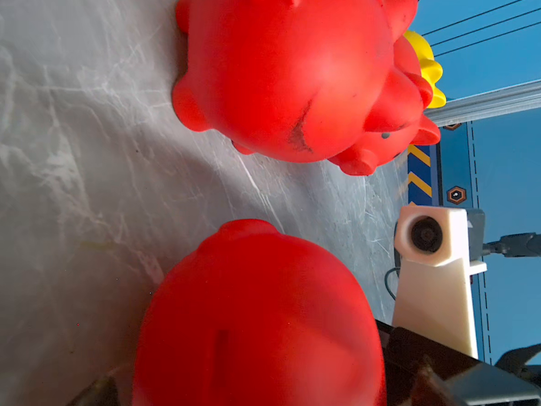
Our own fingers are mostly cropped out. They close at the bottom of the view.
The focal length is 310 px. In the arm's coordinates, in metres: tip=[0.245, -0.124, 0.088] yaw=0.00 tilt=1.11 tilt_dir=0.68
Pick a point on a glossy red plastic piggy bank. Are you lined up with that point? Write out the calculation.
Glossy red plastic piggy bank: at (376, 148)
Going straight down, the gripper lands at: (123, 353)
Offset right in the image ≈ 0.165 m
Offset up in the image ≈ 0.123 m
Image right, in the arm's axes = (cos(yaw), sin(yaw)) = (cos(0.00), sin(0.00)) = (1.000, 0.000)
Image up, in the arm's axes = (-sin(yaw), cos(yaw)) = (0.000, 1.000)
Move = offset right × image right + offset up × image up = 0.165 × (1.000, 0.000) + 0.123 × (0.000, 1.000) = (0.165, 0.123) m
Goal = tip + move = (0.245, -0.124) + (0.165, 0.123) = (0.410, -0.001) m
Distance to move = √(0.165² + 0.123²) = 0.206 m
Lined up (within 0.02 m)? 0.206 ≥ 0.02, so no
